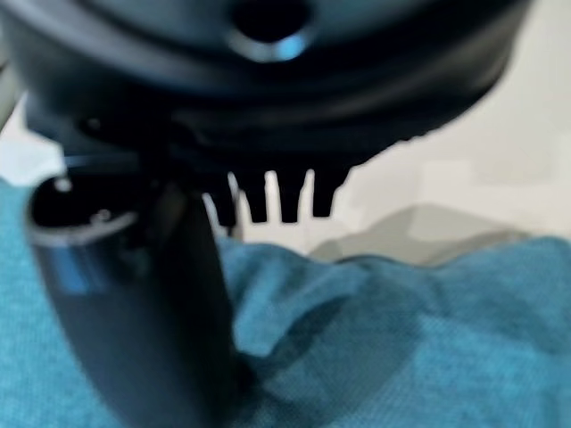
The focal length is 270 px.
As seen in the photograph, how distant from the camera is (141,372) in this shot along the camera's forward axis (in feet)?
0.259

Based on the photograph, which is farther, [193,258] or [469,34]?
[193,258]

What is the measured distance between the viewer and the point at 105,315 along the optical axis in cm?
6.8

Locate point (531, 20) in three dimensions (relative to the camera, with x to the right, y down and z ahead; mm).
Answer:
(175, -145, 186)

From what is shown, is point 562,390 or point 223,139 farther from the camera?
point 562,390

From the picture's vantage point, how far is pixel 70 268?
0.062 metres

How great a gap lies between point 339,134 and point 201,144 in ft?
0.112

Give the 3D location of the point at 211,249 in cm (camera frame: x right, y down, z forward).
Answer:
(-2.5, 0.9, 9.0)

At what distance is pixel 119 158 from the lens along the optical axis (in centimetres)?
6.2

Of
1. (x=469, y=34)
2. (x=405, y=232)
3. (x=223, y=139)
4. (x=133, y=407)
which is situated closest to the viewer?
(x=469, y=34)

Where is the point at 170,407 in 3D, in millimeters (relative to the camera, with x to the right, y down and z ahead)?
(-37, 61, 88)

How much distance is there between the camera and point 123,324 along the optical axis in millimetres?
71

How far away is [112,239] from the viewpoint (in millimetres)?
62

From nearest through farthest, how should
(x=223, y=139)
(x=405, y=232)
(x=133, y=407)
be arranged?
(x=223, y=139), (x=133, y=407), (x=405, y=232)

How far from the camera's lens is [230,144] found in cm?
6.6

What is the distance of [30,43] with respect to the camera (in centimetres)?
4.3

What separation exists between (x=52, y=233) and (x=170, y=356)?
0.046 m

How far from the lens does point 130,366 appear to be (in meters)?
0.077

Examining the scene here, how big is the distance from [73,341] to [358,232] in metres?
0.220

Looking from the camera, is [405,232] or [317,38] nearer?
[317,38]

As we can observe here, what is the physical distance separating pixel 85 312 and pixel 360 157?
0.083 metres

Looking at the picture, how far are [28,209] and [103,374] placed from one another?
0.050 metres
